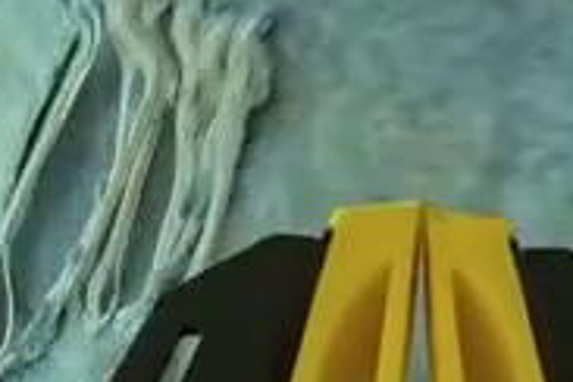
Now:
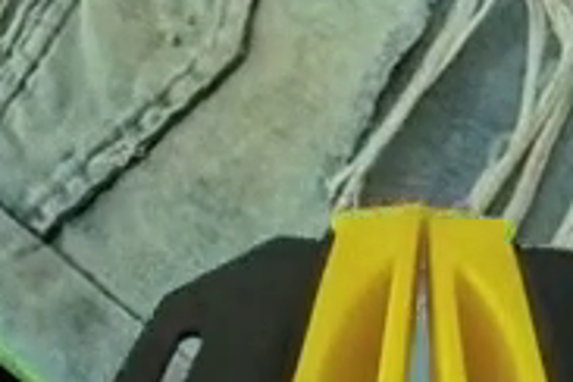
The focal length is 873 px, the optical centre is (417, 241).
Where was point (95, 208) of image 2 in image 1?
out of view
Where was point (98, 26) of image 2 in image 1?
out of view
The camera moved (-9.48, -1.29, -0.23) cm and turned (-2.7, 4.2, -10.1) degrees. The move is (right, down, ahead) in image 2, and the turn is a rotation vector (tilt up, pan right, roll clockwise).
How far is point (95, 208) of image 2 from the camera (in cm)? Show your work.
In image 1: out of view, so can't triangulate
Depth ≈ 19.8 cm
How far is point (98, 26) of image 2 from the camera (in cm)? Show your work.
In image 1: out of view, so can't triangulate
Depth ≈ 20.8 cm
